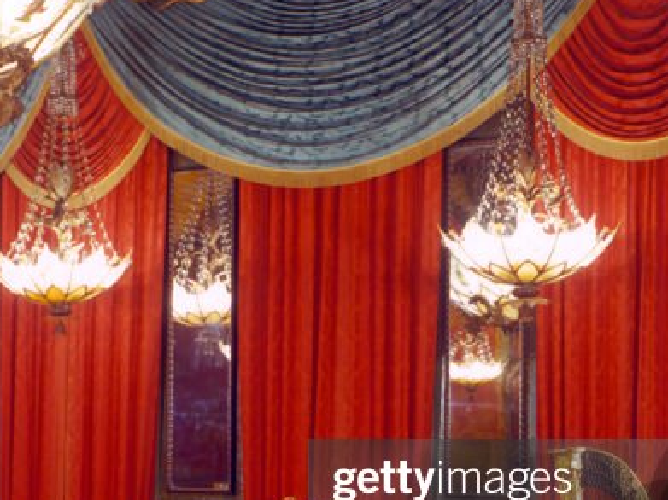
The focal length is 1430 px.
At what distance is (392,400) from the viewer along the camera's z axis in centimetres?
926

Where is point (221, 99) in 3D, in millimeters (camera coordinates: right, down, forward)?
(-735, -978, 9353)

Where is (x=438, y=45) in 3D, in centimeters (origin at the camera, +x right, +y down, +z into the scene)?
(62, -125, 896)

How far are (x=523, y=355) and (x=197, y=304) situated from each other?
2203mm

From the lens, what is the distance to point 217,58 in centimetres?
941

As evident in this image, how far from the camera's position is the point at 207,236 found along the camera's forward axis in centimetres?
1004

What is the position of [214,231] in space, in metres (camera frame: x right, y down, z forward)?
(-0.84, -0.13, 10.03)

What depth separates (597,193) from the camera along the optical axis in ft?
29.5

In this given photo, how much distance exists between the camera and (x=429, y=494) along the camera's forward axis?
924 cm

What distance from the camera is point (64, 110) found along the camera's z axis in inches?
306

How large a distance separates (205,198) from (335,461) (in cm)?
211

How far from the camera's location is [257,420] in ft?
31.2

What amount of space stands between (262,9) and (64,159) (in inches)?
69.0

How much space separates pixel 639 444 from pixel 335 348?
1.97 metres

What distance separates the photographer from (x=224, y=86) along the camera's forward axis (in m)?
9.35

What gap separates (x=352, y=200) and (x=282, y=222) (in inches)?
19.7

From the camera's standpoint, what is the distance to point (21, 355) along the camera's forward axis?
33.3 feet

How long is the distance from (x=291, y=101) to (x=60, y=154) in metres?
1.56
